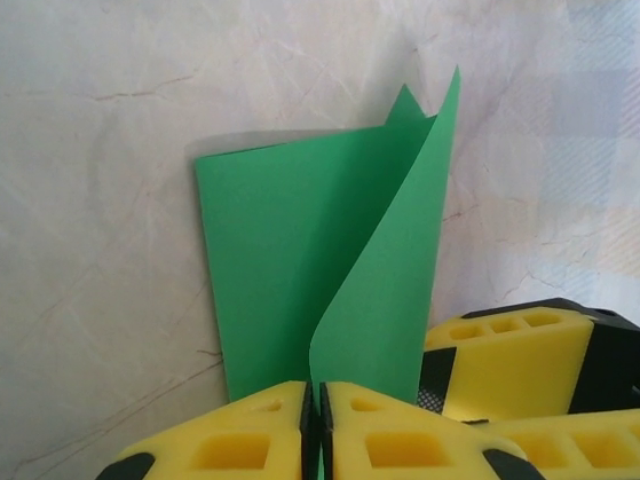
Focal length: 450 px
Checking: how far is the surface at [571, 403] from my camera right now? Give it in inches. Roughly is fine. Roughly 5 in from the viewpoint.
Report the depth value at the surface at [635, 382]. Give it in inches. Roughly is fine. It's about 5 in away.
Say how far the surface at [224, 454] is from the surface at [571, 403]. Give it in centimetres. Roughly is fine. About 11 cm apart.
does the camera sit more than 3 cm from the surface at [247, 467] yes
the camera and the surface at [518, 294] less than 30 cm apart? yes
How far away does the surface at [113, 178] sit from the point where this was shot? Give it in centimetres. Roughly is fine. Somewhere near 7 cm.
